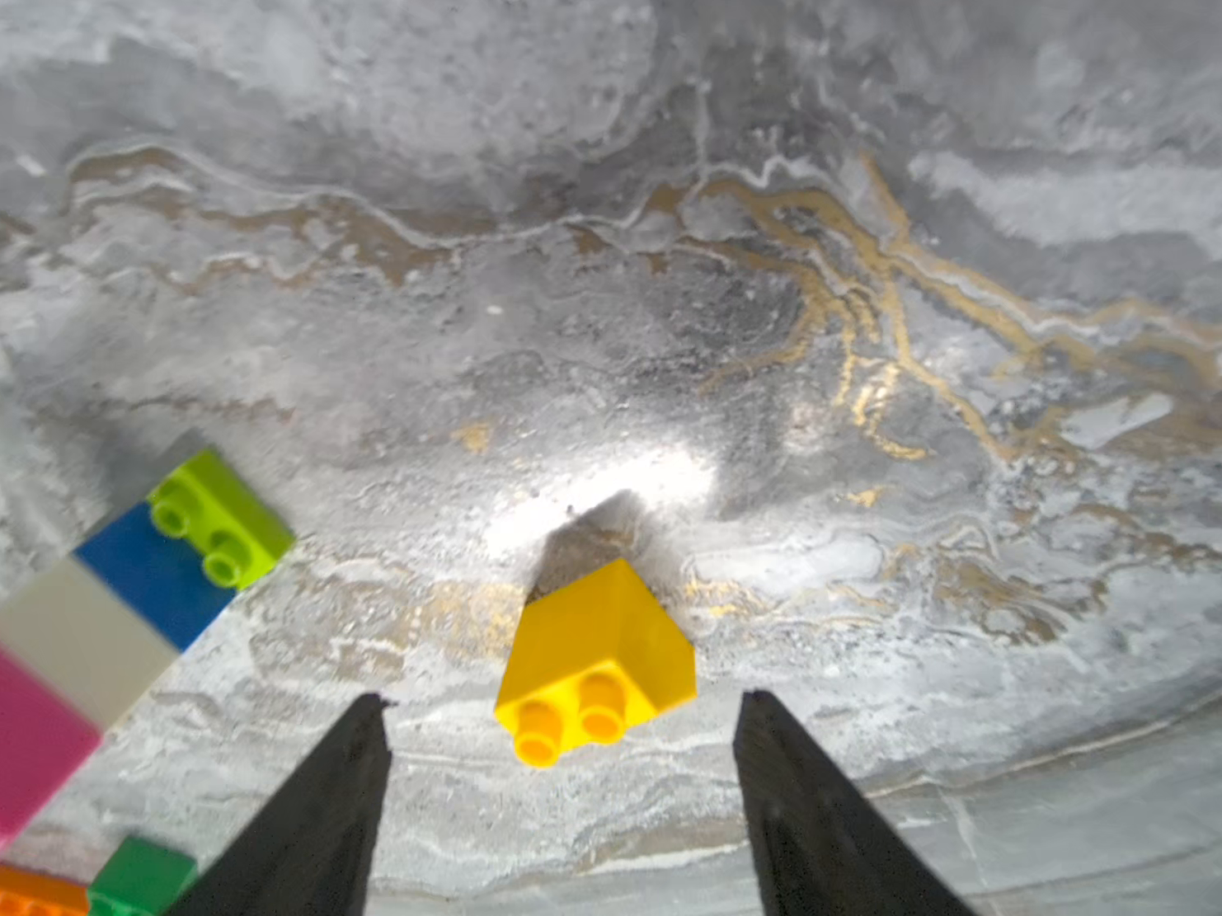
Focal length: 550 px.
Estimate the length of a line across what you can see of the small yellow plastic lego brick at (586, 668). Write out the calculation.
Actual size ≈ 3.5 cm
Edge pixels: (546, 596), (624, 735)
Size in the image = √((624 − 546)² + (735 − 596)²) = 159 px
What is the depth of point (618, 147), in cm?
9.6
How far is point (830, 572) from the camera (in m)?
0.12
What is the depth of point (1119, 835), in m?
0.14
